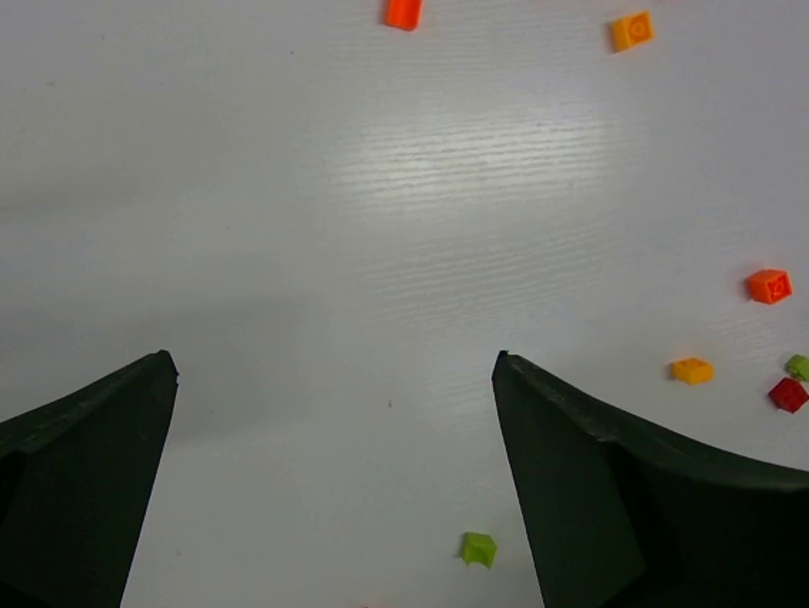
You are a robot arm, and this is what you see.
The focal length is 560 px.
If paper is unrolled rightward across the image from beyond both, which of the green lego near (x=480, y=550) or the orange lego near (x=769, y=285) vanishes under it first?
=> the green lego
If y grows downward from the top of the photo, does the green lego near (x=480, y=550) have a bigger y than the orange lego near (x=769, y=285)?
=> yes
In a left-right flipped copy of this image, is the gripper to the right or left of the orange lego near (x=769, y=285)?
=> right
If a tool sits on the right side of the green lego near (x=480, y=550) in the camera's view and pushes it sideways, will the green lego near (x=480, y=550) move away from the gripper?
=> no
